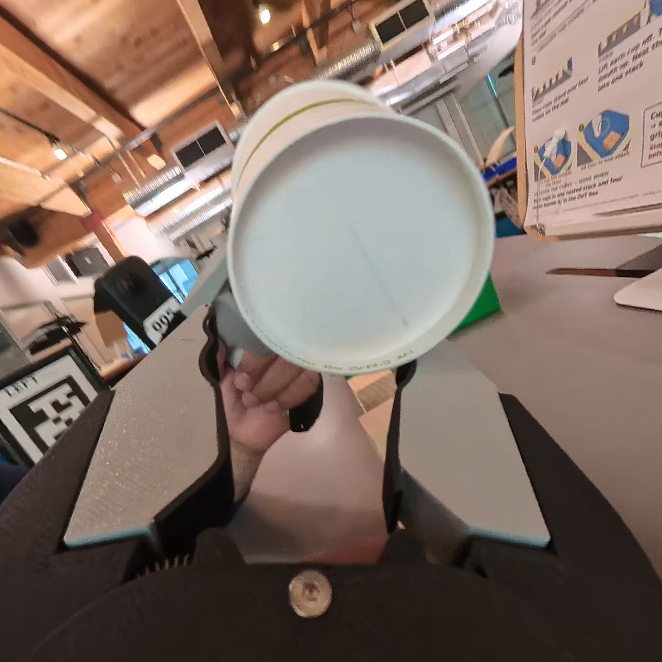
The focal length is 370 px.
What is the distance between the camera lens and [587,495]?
69mm

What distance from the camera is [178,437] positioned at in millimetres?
75

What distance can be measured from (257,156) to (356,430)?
1.332 ft

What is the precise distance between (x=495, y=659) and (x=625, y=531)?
36 millimetres

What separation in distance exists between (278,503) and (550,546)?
14.91 inches

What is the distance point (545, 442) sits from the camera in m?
0.080

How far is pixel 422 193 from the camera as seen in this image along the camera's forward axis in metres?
0.085

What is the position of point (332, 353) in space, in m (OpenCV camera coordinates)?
(0.000, 0.006, 0.098)

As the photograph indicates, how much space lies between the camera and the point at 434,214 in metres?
0.087

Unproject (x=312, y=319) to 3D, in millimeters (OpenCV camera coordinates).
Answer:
(-5, -3, 94)

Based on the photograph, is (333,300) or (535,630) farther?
(333,300)

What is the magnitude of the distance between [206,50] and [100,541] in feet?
14.451

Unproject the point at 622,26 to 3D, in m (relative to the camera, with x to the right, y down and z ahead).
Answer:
(0.221, -0.233, 0.305)

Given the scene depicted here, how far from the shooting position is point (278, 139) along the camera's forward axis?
0.087 metres

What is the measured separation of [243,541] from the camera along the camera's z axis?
0.359 m

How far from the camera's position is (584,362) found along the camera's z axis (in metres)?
0.359

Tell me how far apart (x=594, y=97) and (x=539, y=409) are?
0.893 feet

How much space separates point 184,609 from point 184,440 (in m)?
0.034

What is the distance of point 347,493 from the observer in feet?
1.150

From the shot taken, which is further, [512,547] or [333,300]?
[333,300]
